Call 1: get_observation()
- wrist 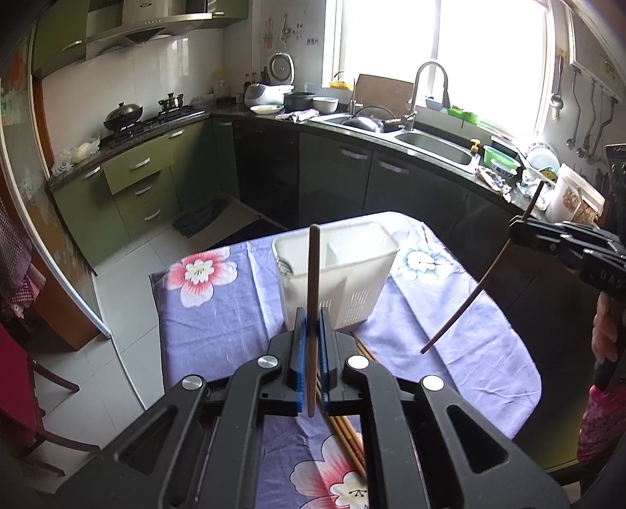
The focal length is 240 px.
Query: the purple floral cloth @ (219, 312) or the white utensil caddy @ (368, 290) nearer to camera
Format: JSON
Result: {"estimate": "white utensil caddy"}
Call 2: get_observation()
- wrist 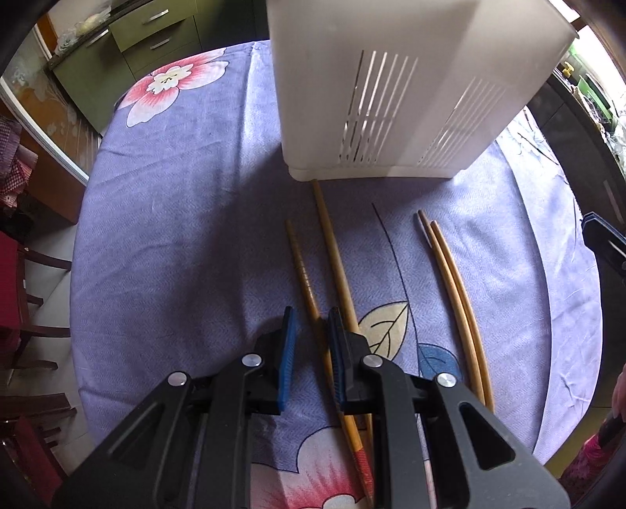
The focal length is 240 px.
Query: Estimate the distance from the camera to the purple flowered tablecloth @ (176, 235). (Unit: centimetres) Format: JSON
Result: {"estimate_cm": 14.0}
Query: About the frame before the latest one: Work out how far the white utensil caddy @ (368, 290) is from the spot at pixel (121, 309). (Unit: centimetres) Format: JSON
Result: {"estimate_cm": 153.0}
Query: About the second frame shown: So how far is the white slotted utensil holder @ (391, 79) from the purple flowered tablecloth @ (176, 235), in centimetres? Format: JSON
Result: {"estimate_cm": 14.9}
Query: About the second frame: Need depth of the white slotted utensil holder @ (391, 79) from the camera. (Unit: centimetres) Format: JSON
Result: {"estimate_cm": 7.3}
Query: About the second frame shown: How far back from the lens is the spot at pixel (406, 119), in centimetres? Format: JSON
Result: {"estimate_cm": 9.7}
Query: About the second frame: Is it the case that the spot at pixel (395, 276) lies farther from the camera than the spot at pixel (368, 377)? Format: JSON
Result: {"estimate": true}
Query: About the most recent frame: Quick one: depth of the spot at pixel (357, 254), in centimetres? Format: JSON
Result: {"estimate_cm": 14.1}
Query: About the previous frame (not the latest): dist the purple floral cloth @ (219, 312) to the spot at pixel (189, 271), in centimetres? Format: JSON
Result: {"estimate_cm": 12.9}
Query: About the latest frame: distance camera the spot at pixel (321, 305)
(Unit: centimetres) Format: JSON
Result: {"estimate_cm": 13.2}
